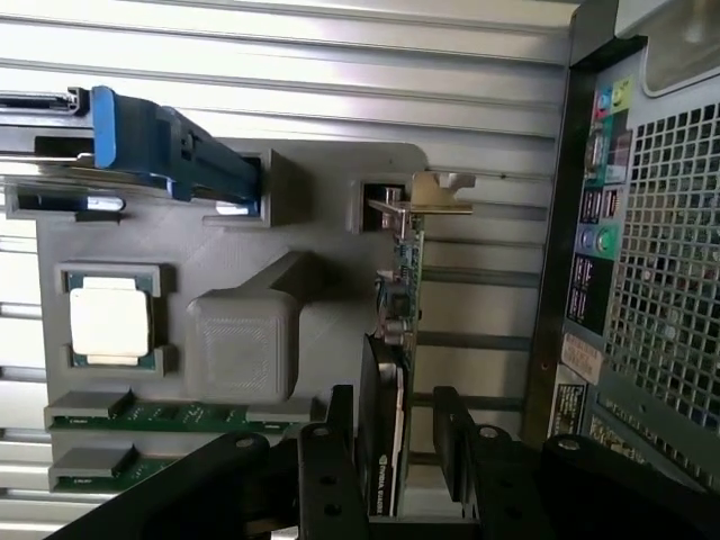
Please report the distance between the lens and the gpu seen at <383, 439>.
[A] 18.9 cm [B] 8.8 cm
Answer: A
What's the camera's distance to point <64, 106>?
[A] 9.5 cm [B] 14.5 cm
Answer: A
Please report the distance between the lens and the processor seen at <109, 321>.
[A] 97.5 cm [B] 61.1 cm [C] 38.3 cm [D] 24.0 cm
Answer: D
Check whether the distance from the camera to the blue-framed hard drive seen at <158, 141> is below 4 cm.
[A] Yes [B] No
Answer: B
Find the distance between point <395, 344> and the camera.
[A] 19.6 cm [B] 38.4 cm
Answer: A
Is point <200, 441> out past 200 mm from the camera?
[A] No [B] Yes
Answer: B
